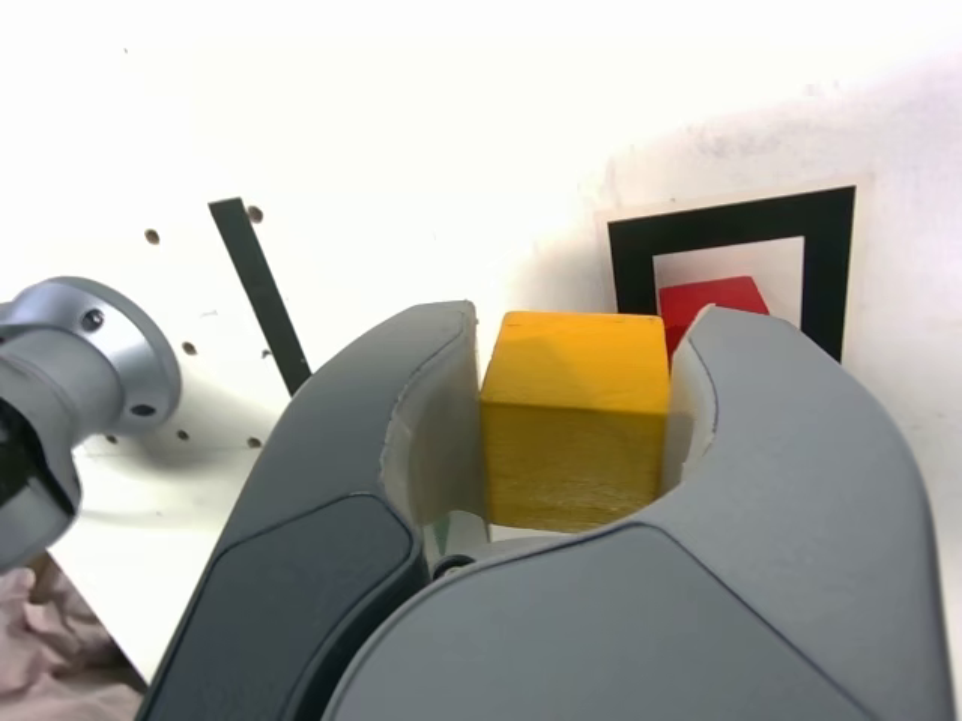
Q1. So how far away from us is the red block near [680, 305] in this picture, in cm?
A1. 25.5

